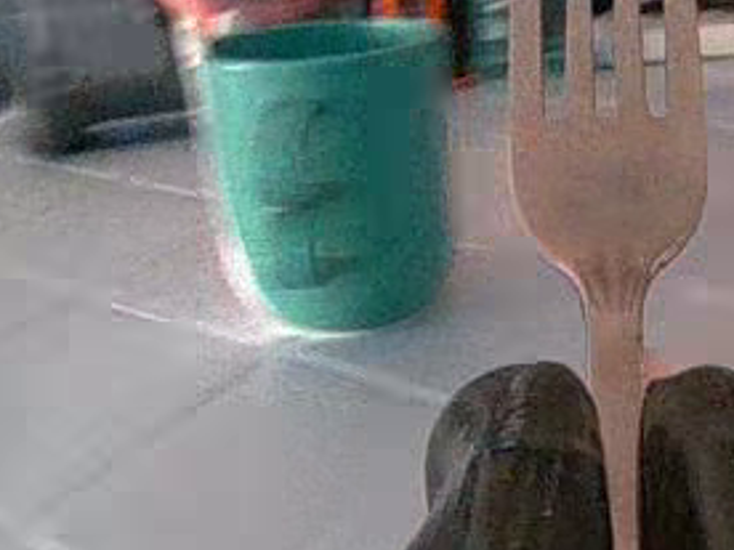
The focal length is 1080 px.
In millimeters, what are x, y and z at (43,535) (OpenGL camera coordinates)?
(-76, -63, -269)

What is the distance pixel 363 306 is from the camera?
348 mm

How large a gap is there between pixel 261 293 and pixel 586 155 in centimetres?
24.0

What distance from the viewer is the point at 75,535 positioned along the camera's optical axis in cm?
26.7

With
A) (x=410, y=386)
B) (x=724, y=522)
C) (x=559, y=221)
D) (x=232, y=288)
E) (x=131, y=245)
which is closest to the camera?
(x=724, y=522)

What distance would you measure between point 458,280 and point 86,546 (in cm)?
16.9

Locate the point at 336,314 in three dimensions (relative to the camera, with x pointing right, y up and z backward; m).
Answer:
(-0.009, -0.013, -0.351)

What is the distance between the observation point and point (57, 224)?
0.501m

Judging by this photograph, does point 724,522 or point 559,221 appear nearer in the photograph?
point 724,522

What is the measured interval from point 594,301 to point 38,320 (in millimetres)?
315

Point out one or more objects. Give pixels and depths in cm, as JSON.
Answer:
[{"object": "metal fork", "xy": [602, 179], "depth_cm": 12.3}]

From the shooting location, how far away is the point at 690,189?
0.121 m

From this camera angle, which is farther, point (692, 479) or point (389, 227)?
point (389, 227)

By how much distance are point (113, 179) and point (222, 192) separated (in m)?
0.230

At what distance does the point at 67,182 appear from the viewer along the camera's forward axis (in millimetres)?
565

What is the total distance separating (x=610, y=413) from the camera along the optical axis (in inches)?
4.06

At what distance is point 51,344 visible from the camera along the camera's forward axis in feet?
1.238

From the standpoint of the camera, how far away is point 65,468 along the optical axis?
0.975 feet
